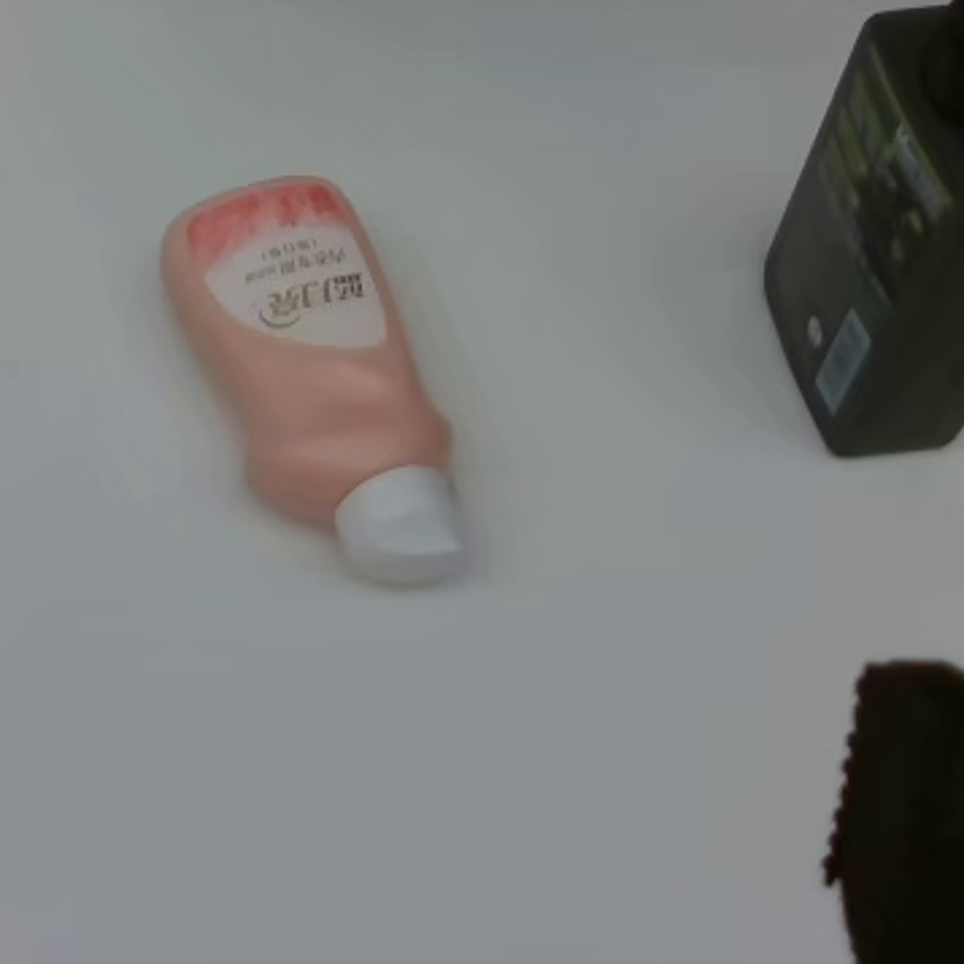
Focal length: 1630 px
If the image is turned a quarter turn clockwise, does the pink tube end up lower or higher than the pump bottle at pixel (938, 247)?
Higher.
Someone directly behind the camera, looking where it looks, wants to face the pink tube. Should they turn left or right?
Left.
Tapping the pump bottle at pixel (938, 247) on its left edge sends it which way, away from the centre or toward the centre of the image?
Away from the centre.
